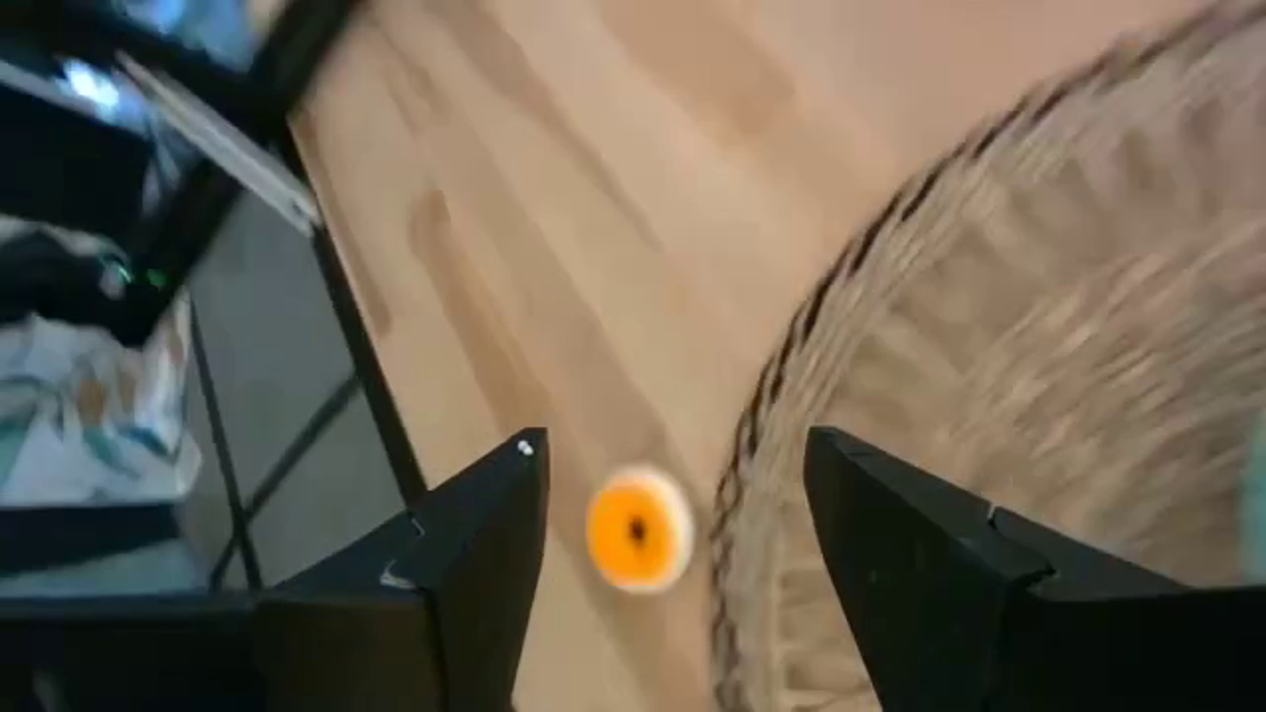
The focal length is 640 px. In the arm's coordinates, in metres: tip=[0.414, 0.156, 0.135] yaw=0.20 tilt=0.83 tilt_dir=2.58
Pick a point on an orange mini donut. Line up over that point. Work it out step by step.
Orange mini donut: pixel (639, 527)
Where the gripper would land: (907, 463)
Gap right in the picture ~ -0.106 m
Gap up in the picture ~ -0.025 m
Picture right, in the arm's axes = (cos(yaw), sin(yaw)) = (cos(0.20), sin(0.20)) = (0.980, 0.199)
Picture up, in the arm's axes = (-sin(yaw), cos(yaw)) = (-0.199, 0.980)
Move = gap right * picture right + gap up * picture up = -0.106 * (0.980, 0.199) + (-0.025) * (-0.199, 0.980) = (-0.099, -0.046) m
Goal = tip + move = (0.414, 0.156) + (-0.099, -0.046) = (0.315, 0.110) m
Distance to move = sqrt((-0.099)**2 + (-0.046)**2) = 0.109 m
Lined up already (within 0.02 m)? 0.109 >= 0.02, so no
